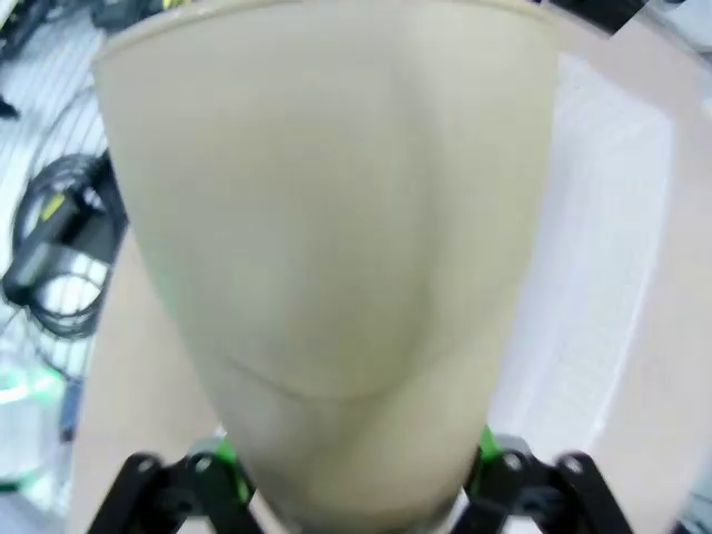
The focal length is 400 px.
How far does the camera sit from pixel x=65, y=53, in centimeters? It's roughly 41.3 cm from the lens.
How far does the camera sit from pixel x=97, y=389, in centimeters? That's 27.6 cm.
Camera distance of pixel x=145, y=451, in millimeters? It's roughly 275 mm from the lens.
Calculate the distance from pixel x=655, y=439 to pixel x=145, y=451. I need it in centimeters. About 44.6 cm.
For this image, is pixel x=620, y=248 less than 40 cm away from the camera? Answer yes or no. yes
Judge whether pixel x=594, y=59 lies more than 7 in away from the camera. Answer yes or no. yes
